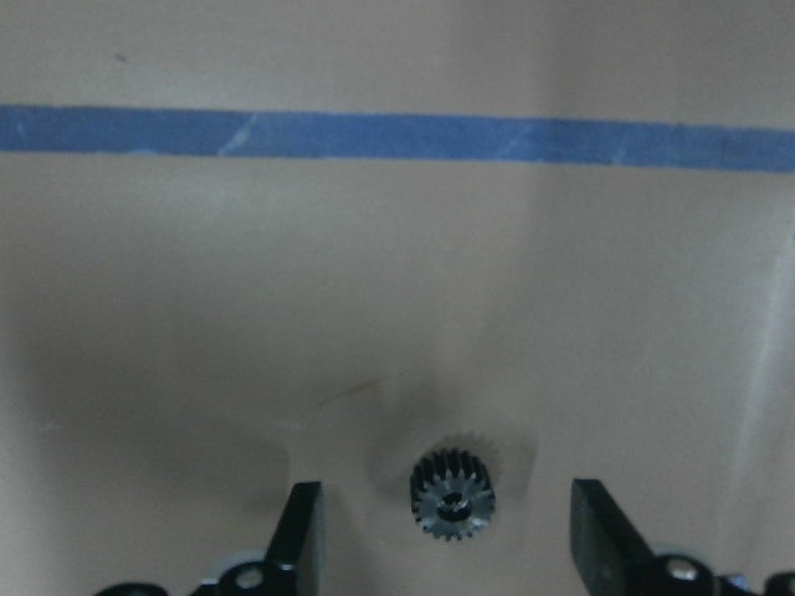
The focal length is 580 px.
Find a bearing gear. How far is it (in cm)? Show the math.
Location: (451, 484)
Endpoints: (440, 453), (461, 537)
Apparent span = √((461 - 440)² + (537 - 453)²) = 87 px
Real span ≈ 2.2 cm
Distance = focal length · real span / apparent span = 580 · 2.2 / 87 = 14.7 cm
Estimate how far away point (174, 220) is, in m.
0.14
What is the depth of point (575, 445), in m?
0.16
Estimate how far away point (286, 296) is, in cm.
14.1
